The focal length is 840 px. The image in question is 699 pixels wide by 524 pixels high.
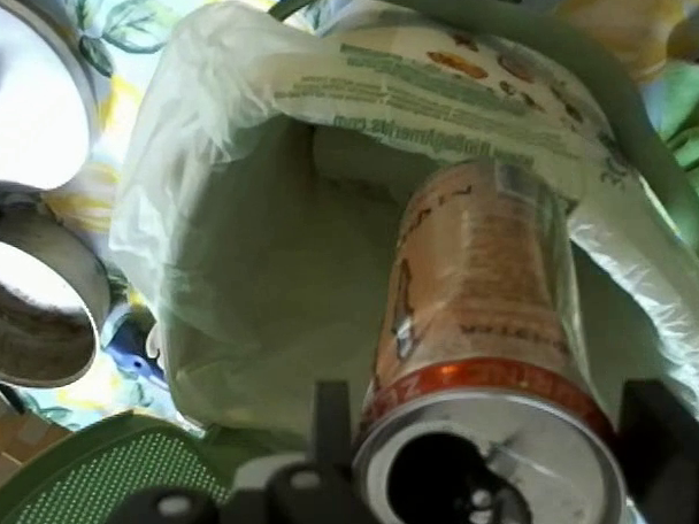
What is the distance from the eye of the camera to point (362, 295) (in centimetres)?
48.0

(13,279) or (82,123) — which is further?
(13,279)

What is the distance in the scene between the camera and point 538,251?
0.205 metres

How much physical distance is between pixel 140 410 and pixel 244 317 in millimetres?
442

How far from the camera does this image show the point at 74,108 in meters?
0.592

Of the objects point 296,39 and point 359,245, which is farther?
point 359,245

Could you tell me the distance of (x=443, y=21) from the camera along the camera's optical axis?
1.435 ft

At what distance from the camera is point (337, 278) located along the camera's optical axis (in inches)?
19.21

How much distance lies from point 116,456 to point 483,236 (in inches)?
10.08

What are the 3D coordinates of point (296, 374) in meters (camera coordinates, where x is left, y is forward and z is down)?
(0.028, 0.434, 0.058)

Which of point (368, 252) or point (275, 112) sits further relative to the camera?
point (368, 252)

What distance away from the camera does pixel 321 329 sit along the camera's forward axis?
456mm

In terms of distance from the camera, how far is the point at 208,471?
0.425 meters

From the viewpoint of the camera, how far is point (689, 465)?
0.435ft

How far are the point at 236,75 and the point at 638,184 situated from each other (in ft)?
0.577

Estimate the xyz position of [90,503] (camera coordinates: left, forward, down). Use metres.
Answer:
(0.115, 0.366, 0.108)

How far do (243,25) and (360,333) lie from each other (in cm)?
18.0
